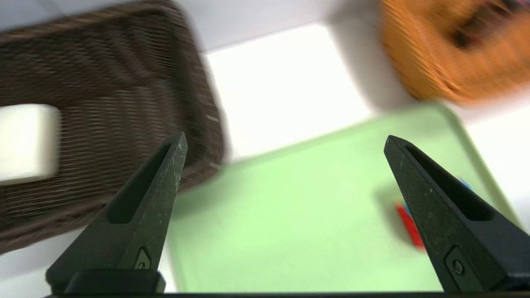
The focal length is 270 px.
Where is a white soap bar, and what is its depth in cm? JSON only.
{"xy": [26, 143], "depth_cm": 29.6}
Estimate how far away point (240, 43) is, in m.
0.387
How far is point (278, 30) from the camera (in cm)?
38.9
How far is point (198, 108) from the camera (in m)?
0.247
